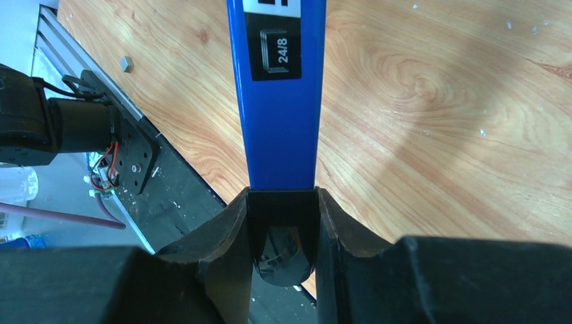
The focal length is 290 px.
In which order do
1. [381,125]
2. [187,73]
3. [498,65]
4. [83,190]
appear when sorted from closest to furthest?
[498,65] < [381,125] < [187,73] < [83,190]

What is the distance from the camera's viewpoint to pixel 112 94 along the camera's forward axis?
1.203 ft

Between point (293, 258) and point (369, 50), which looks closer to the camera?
point (293, 258)

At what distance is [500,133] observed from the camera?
149 millimetres

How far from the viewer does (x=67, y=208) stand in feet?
1.57

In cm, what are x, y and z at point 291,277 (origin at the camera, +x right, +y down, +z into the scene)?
(0.4, 5.2, 12.7)

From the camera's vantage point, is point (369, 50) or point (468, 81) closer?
point (468, 81)

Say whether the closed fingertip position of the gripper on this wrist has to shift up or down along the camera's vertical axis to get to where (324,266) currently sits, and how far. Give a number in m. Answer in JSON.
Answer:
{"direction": "down", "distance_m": 0.018}

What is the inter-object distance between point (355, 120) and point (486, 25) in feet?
0.28

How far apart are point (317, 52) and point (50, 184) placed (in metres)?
0.61

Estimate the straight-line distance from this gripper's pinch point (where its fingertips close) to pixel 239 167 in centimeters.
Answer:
11.1

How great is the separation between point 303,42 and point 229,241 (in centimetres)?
6.2

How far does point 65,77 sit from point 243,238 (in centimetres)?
39.2

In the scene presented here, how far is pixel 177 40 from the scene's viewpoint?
29.2 centimetres

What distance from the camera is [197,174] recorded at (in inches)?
11.40

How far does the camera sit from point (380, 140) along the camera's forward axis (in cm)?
18.4

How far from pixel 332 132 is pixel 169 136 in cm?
19.1

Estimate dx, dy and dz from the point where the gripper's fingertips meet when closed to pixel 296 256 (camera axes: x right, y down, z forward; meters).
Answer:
(0.012, 0.023, -0.027)

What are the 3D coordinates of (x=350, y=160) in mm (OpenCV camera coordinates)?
(46, 0, 197)

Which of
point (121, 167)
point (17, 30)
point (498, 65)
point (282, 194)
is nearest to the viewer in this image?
point (282, 194)

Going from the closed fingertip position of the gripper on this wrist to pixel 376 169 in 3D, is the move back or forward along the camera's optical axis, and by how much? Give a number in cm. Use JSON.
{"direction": "forward", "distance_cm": 3.8}

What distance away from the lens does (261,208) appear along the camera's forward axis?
11.5 centimetres

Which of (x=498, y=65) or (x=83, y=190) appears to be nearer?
(x=498, y=65)

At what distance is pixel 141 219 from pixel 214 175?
13.8cm

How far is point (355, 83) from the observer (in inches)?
7.52

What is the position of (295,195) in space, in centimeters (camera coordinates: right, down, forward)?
(0.5, 1.4, 11.3)

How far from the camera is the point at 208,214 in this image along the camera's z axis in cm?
28.1
